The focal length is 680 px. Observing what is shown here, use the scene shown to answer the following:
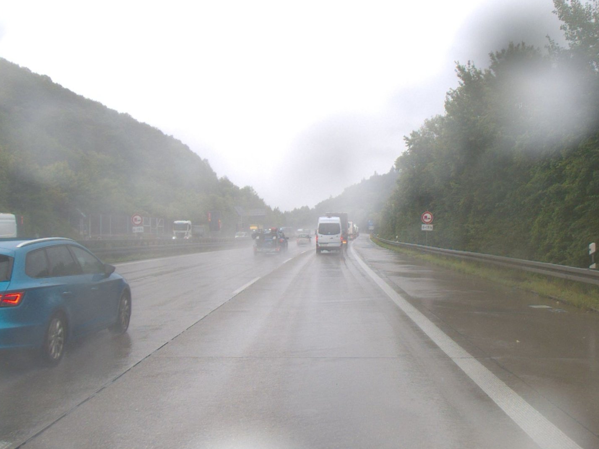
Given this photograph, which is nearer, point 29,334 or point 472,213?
point 29,334

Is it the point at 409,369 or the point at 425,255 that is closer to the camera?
the point at 409,369

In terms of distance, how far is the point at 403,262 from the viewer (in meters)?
44.3

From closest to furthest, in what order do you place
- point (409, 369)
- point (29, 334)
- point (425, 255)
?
point (29, 334) → point (409, 369) → point (425, 255)

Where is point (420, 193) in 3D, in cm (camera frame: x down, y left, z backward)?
(-198, -792, -4407)

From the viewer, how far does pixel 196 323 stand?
1124 centimetres

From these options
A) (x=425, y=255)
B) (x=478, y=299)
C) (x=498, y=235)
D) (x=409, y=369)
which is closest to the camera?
(x=409, y=369)

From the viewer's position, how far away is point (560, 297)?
15.2 m

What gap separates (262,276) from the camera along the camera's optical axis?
2309cm

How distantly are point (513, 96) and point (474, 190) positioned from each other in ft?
38.5

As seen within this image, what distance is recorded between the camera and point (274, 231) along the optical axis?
43532 millimetres

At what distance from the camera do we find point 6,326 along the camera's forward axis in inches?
251

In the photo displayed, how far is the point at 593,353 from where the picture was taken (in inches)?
326

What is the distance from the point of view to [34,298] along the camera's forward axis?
718 cm

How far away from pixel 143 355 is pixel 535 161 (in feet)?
80.5

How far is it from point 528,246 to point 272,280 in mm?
15626

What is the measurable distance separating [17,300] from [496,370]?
5.04 metres

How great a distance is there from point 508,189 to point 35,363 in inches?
1237

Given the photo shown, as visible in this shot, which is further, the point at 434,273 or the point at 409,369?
the point at 434,273

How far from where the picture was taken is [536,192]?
94.9 ft

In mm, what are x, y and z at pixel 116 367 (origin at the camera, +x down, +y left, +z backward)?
(1509, 2009, -7580)

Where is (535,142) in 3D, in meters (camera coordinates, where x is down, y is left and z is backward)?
(-3.48, -10.57, -29.75)

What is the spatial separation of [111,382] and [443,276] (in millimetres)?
38366
